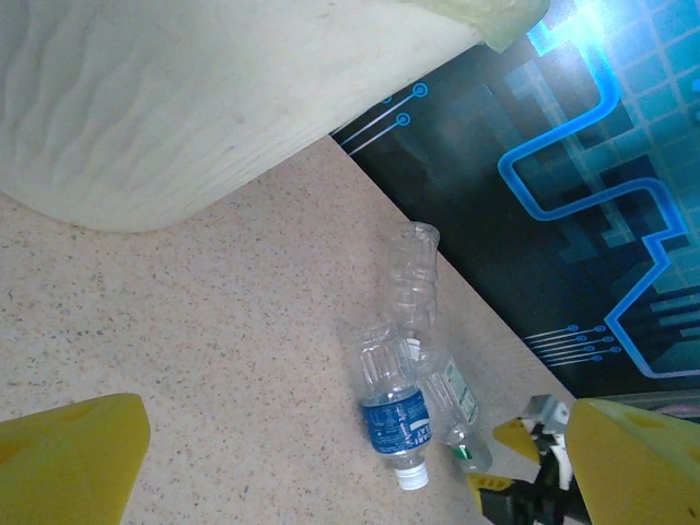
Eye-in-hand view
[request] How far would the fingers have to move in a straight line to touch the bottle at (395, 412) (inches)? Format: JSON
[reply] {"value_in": 12.9}
